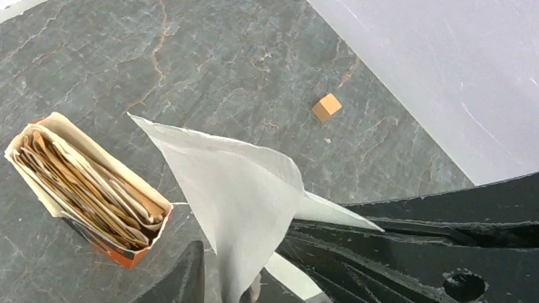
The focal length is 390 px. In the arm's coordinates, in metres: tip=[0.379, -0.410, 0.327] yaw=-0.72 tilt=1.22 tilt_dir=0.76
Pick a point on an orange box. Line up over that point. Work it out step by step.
Orange box: pixel (328, 106)
Going straight down, the gripper lands at: (217, 249)
Gap right in the image ≈ 0.215 m
Gap up in the image ≈ 0.261 m
Image right, in the arm's axes = (cos(yaw), sin(yaw)) = (cos(-0.72), sin(-0.72)) = (0.752, -0.659)
Image up, in the arm's axes = (-sin(yaw), cos(yaw)) = (0.659, 0.752)
Move = gap right × image right + gap up × image up = 0.215 × (0.752, -0.659) + 0.261 × (0.659, 0.752) = (0.334, 0.055) m
Target = tip + move = (0.379, -0.410) + (0.334, 0.055) = (0.713, -0.355) m
Distance to move = √(0.334² + 0.055²) = 0.338 m
Lined up to begin with (within 0.02 m)? 0.338 ≥ 0.02, so no
